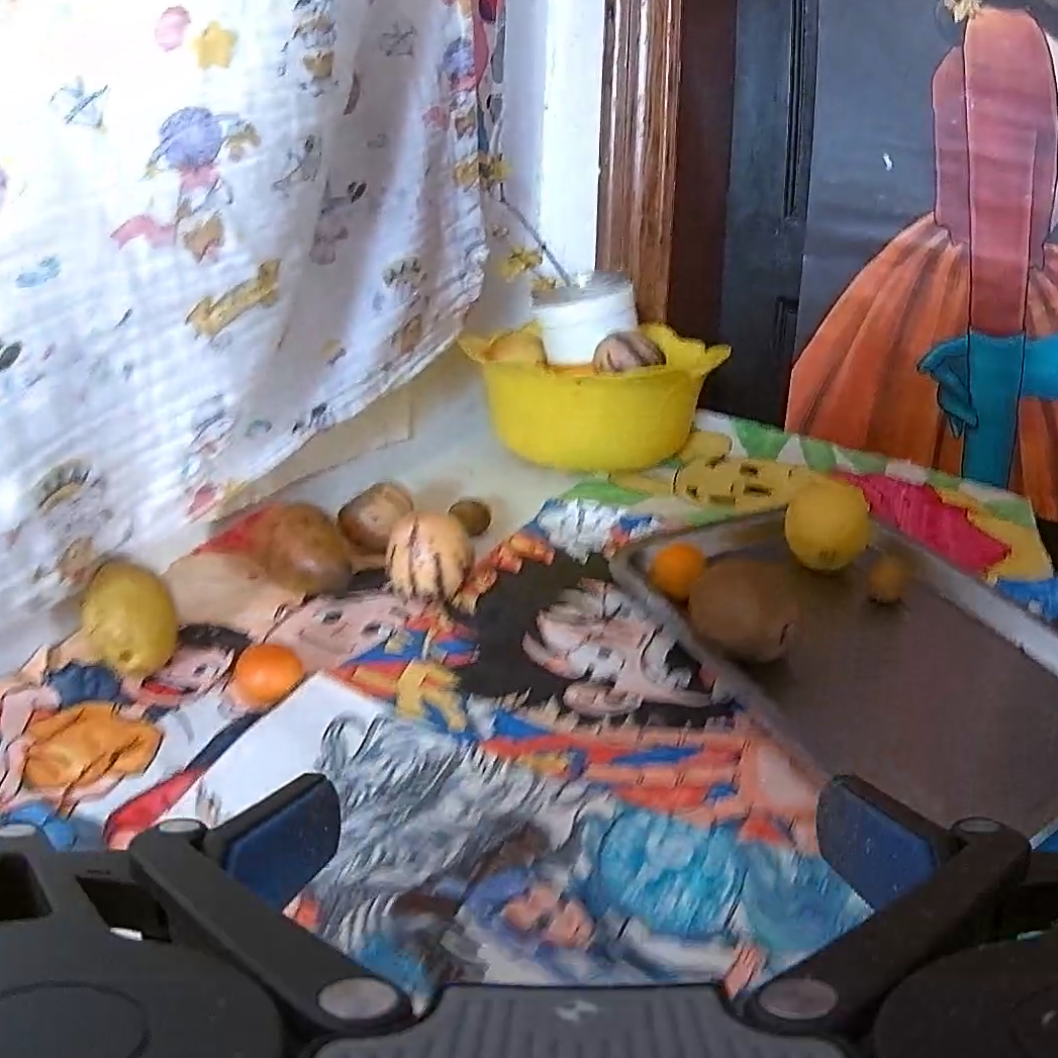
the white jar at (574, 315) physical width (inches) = 3.0
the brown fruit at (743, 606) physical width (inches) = 2.2
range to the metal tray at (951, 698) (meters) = 0.355
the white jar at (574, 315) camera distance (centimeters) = 54.6
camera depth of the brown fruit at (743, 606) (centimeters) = 36.1
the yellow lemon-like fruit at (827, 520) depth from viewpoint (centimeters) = 44.4
